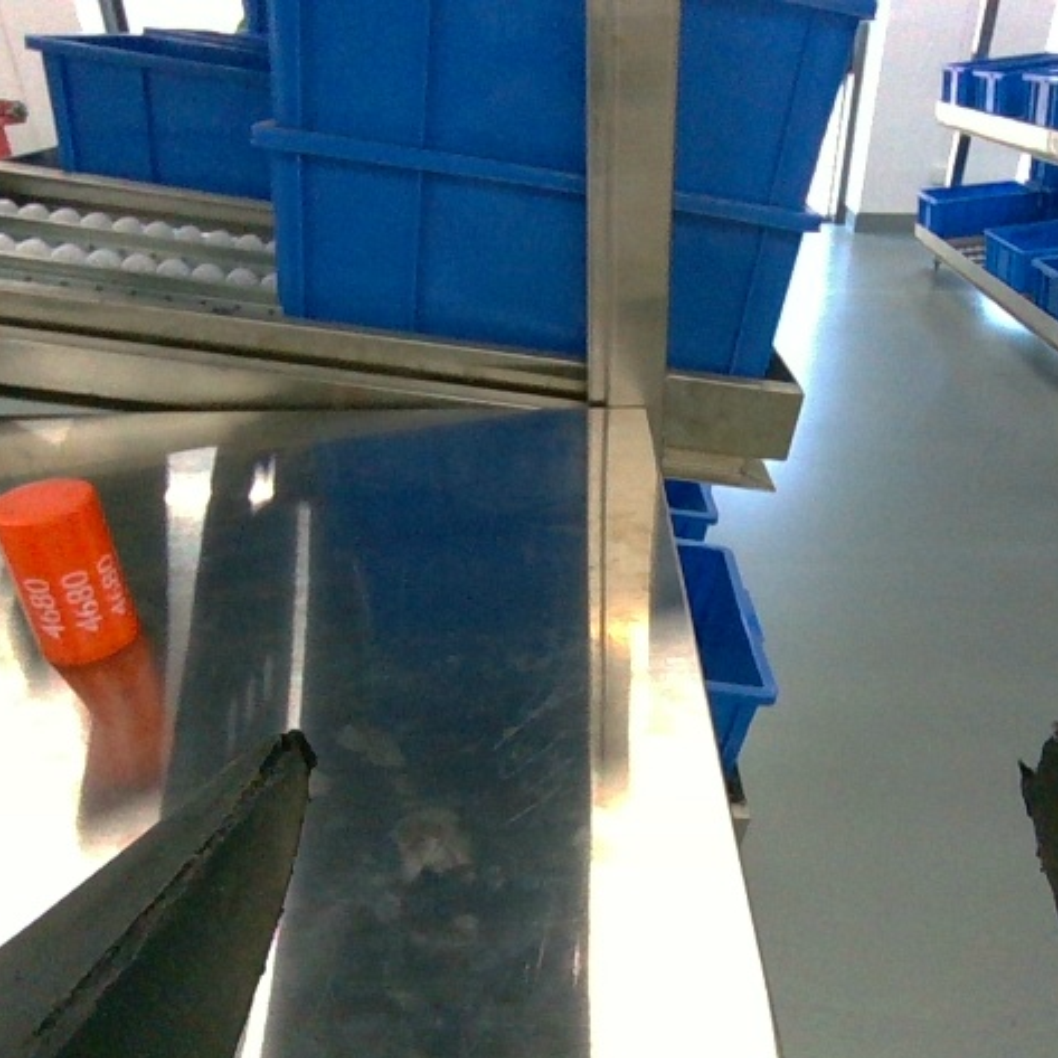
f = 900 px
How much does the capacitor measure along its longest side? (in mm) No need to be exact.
95 mm.
